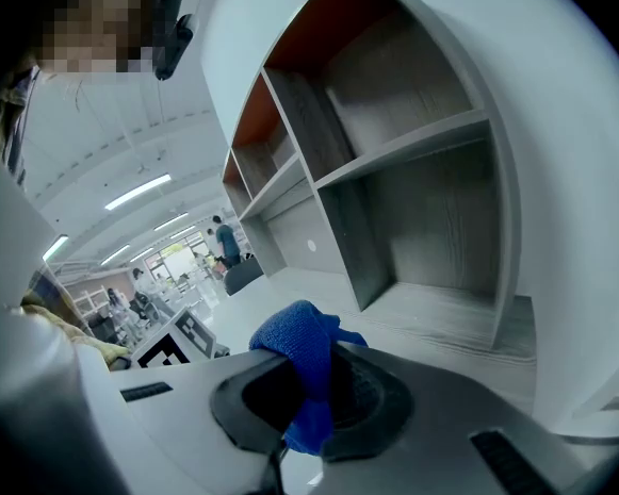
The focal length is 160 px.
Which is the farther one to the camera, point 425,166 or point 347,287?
point 347,287

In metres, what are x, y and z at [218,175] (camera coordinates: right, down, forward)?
(-2.180, -1.750, 3.443)

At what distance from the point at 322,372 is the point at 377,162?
231 mm

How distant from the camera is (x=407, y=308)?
0.891 feet

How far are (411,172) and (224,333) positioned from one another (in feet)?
2.214

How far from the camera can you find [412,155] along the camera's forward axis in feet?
0.674

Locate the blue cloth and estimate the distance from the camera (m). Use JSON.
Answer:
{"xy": [298, 344], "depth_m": 0.083}

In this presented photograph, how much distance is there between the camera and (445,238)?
9.53 inches

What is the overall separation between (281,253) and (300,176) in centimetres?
56.9

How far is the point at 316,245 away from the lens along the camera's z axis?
595 millimetres

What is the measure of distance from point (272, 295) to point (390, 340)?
482 millimetres

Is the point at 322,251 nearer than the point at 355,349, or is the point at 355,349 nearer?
the point at 355,349

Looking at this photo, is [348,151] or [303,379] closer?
[303,379]

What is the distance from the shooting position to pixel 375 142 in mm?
272

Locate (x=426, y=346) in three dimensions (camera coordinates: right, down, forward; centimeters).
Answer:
(17.5, 14.8, 18.1)

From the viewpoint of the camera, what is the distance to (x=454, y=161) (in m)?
0.182

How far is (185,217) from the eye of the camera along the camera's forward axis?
12.916 ft

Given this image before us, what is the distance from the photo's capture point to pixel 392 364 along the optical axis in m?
0.063
